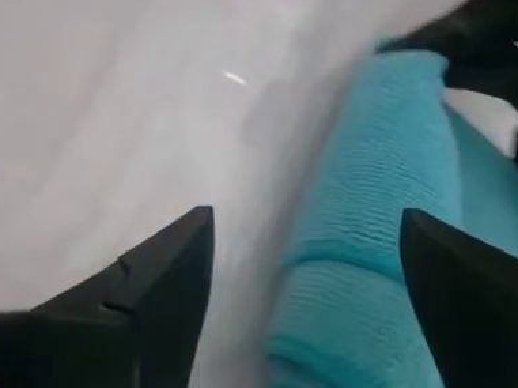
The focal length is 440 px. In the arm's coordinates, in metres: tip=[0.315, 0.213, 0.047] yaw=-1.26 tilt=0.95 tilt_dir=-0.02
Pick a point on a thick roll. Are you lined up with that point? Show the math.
Thick roll: pixel (375, 225)
Where the gripper would land if it went straight down: (223, 271)
Gap right in the image ≈ 0.040 m
Gap up in the image ≈ 0.011 m
Image right, in the arm's axes = (cos(yaw), sin(yaw)) = (cos(-1.26), sin(-1.26)) = (0.306, -0.952)
Image up, in the arm's axes = (-sin(yaw), cos(yaw)) = (0.952, 0.306)
Move = gap right × image right + gap up × image up = 0.040 × (0.306, -0.952) + 0.011 × (0.952, 0.306) = (0.023, -0.035) m
Goal = tip + move = (0.315, 0.213) + (0.023, -0.035) = (0.338, 0.178) m
Distance to move = √(0.023² + (-0.035)²) = 0.042 m
Lined up (within 0.02 m)? 0.042 ≥ 0.02, so no
